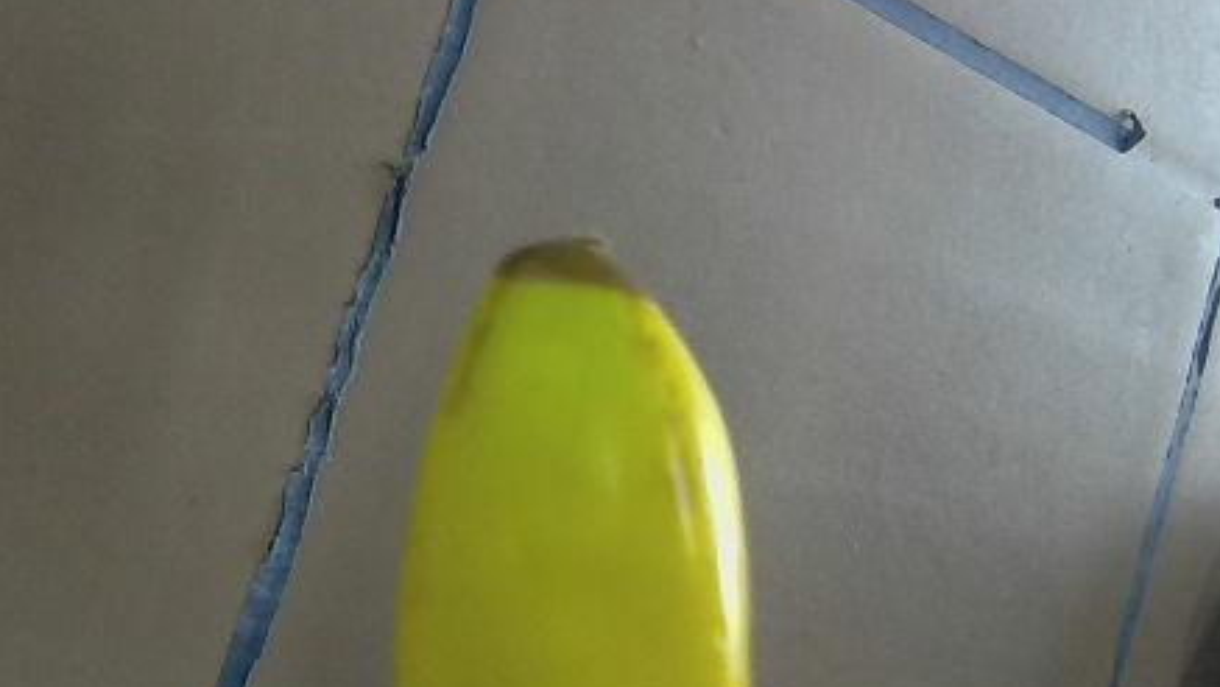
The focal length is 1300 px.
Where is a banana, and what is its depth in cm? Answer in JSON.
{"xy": [573, 599], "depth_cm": 16.0}
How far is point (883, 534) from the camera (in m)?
0.462
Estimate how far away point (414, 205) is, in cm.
35.0
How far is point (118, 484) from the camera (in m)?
0.313
